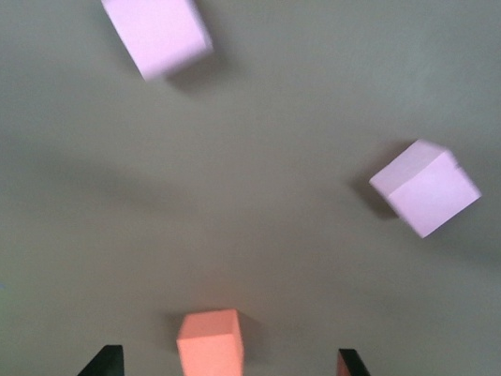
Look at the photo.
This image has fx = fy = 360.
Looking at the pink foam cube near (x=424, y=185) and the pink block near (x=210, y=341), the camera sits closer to the pink foam cube.
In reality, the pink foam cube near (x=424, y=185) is 6.7 centimeters wide.
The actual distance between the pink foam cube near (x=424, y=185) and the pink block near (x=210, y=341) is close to 27.2 centimeters.
